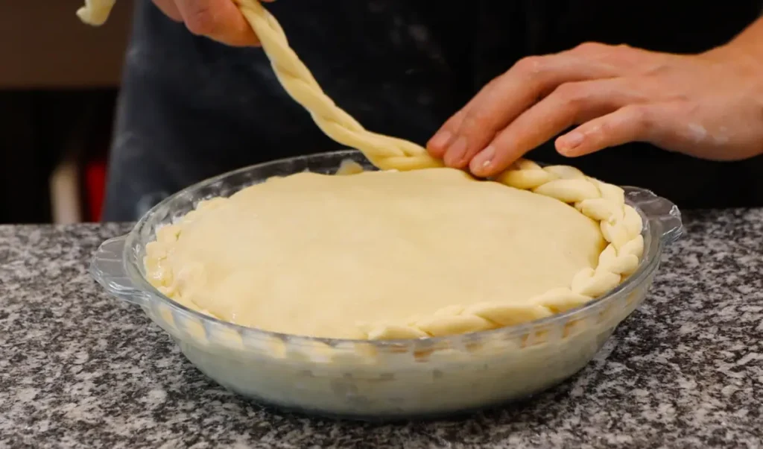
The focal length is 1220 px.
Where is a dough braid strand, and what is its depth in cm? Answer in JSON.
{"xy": [553, 299], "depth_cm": 53.0}
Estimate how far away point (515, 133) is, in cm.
69.9
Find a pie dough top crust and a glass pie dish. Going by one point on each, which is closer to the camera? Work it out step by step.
Pie dough top crust: at (371, 252), depth ≈ 57.7 cm
Glass pie dish: at (378, 360), depth ≈ 50.5 cm
Depths: 50.5 < 57.7
Answer: glass pie dish
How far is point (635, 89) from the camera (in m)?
0.733
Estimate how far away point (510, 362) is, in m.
0.517
